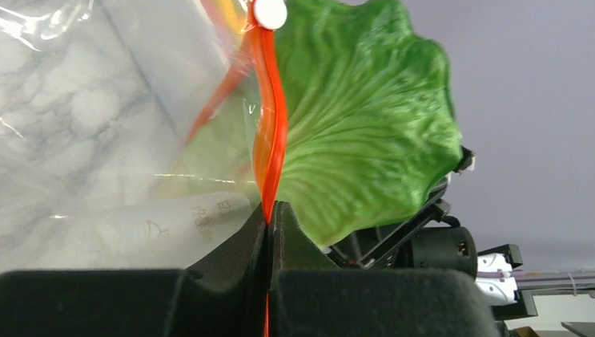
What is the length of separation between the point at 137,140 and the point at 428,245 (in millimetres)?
364

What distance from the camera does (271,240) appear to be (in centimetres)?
10.1

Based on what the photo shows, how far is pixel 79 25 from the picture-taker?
39.5 cm

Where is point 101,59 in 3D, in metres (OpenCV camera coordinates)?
(-0.240, -0.133, 0.414)

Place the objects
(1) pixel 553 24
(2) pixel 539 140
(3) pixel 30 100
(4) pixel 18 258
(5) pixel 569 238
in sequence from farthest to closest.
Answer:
(5) pixel 569 238 > (2) pixel 539 140 > (1) pixel 553 24 > (3) pixel 30 100 > (4) pixel 18 258

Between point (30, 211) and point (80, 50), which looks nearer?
point (30, 211)

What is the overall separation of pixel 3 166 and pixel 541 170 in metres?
0.828

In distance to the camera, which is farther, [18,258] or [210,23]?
[210,23]

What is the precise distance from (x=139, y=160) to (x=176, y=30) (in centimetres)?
16.7

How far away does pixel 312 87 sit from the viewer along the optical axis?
0.157 meters

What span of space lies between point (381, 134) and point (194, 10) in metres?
0.301

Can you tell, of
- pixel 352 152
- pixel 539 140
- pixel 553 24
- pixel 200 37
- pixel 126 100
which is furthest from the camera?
pixel 539 140

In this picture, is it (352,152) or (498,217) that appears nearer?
(352,152)

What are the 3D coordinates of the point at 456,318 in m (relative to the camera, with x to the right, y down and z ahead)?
(0.014, 0.013, 0.031)

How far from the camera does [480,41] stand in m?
0.632

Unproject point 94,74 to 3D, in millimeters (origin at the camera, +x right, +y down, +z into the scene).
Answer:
(-241, -112, 402)

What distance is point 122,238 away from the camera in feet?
1.297

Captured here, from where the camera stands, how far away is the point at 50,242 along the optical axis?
32.6cm

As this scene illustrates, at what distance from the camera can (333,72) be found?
15.7 cm

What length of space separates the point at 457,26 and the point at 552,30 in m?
0.151

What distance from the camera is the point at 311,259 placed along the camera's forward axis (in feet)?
0.278

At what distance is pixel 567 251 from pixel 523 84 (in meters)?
0.357

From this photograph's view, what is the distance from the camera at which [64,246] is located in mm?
336
